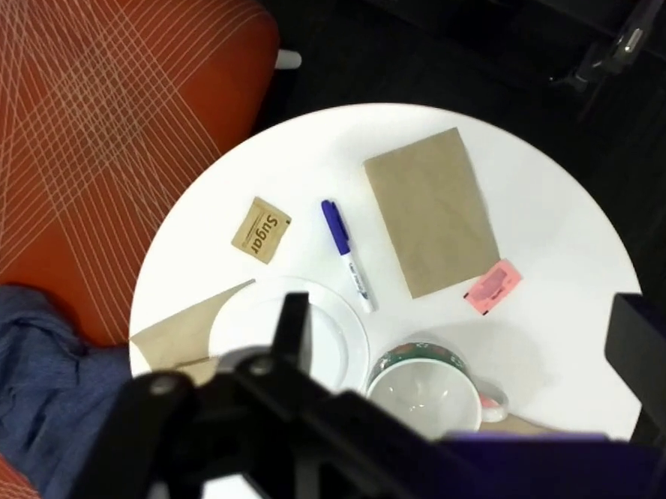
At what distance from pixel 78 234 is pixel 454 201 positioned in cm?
64.8

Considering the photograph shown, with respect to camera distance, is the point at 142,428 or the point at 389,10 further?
the point at 389,10

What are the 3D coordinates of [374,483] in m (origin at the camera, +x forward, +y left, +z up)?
(0.078, -0.006, -0.034)

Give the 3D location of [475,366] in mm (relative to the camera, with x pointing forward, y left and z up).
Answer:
(632, -166, -137)

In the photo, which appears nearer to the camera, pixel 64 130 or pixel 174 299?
pixel 174 299

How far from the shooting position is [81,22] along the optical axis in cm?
86.2

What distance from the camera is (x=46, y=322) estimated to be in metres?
0.924

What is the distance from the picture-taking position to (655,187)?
129.7cm

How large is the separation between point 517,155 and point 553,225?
0.284 feet

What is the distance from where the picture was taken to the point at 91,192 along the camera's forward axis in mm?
912

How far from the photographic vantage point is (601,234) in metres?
0.586

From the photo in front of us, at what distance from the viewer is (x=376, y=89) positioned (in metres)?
1.330

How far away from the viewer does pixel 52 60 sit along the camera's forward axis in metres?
0.878

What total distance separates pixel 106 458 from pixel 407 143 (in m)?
0.529

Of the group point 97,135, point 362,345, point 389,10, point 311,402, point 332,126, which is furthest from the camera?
point 389,10

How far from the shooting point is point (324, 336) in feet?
2.084

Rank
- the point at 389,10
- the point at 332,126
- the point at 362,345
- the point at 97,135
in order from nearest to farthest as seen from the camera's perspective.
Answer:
the point at 332,126, the point at 362,345, the point at 97,135, the point at 389,10

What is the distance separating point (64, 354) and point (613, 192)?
4.027 feet

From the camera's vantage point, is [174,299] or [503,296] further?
[174,299]

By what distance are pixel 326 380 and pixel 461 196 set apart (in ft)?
0.863

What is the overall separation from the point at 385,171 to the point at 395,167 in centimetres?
1.2

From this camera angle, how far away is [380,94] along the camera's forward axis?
1331mm

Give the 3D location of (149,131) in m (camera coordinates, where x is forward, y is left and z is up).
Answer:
(0.883, 0.289, 0.187)
